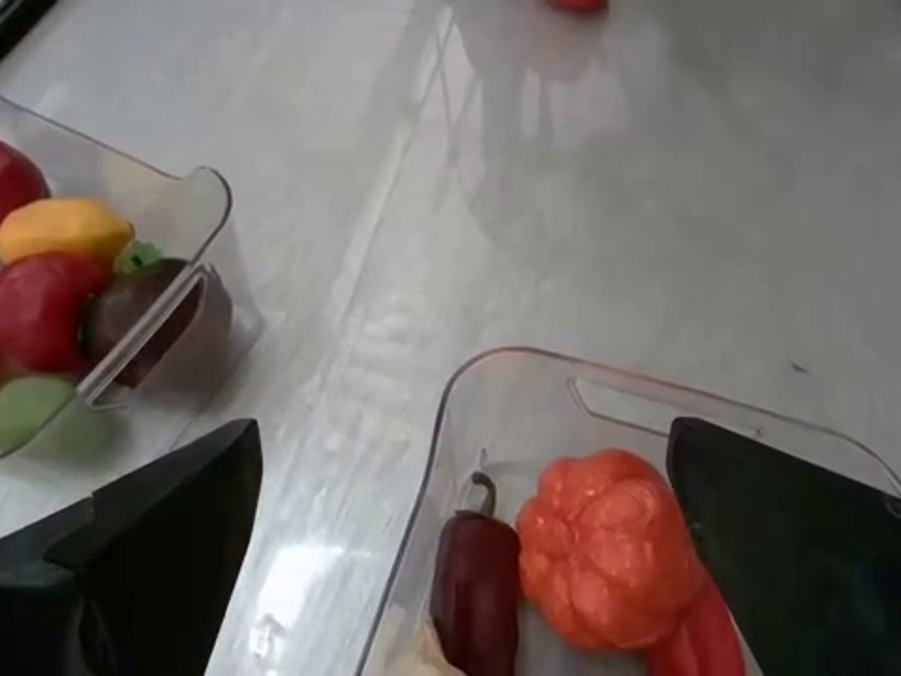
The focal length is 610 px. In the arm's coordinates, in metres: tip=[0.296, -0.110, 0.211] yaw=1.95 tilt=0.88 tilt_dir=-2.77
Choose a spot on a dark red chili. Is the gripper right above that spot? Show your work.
Dark red chili: at (473, 586)
Spot straight below the gripper: (431, 604)
Error right in the picture ~ 0.019 m
Error up in the picture ~ 0.004 m
Picture right, in the arm's axes = (cos(yaw), sin(yaw)) = (cos(1.95), sin(1.95)) = (-0.370, 0.929)
Picture up, in the arm's axes = (-sin(yaw), cos(yaw)) = (-0.929, -0.370)
Move = error right * picture right + error up * picture up = 0.019 * (-0.370, 0.929) + 0.004 * (-0.929, -0.370) = (-0.011, 0.016) m
Goal = tip + move = (0.296, -0.110) + (-0.011, 0.016) = (0.285, -0.094) m
Length of the move = sqrt((-0.011)**2 + 0.016**2) = 0.019 m
Lined up (within 0.02 m)? 0.019 < 0.02, so yes
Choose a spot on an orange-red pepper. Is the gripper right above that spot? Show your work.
Orange-red pepper: at (607, 545)
Spot straight below the gripper: (431, 604)
Error right in the picture ~ 0.066 m
Error up in the picture ~ 0.010 m
Picture right, in the arm's axes = (cos(yaw), sin(yaw)) = (cos(1.95), sin(1.95)) = (-0.370, 0.929)
Picture up, in the arm's axes = (-sin(yaw), cos(yaw)) = (-0.929, -0.370)
Move = error right * picture right + error up * picture up = 0.066 * (-0.370, 0.929) + 0.010 * (-0.929, -0.370) = (-0.034, 0.058) m
Goal = tip + move = (0.296, -0.110) + (-0.034, 0.058) = (0.262, -0.052) m
Length of the move = sqrt((-0.034)**2 + 0.058**2) = 0.067 m
Lined up (within 0.02 m)? 0.067 >= 0.02, so no
